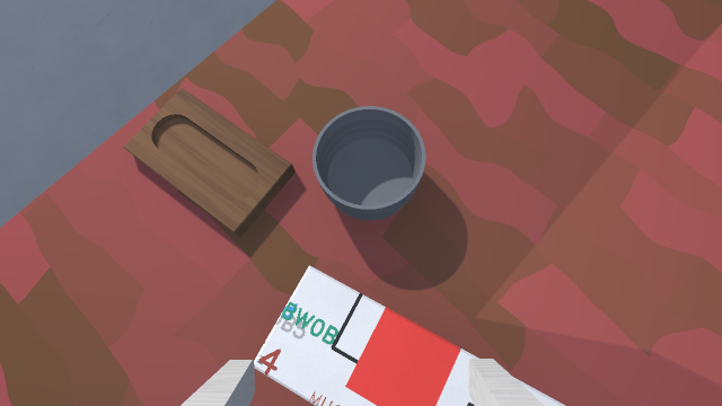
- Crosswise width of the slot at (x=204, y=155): 0.023 metres
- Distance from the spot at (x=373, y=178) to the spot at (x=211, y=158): 0.089 metres
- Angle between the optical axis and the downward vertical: 19°
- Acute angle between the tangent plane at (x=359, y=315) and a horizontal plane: 0°
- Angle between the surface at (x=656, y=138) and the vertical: 90°
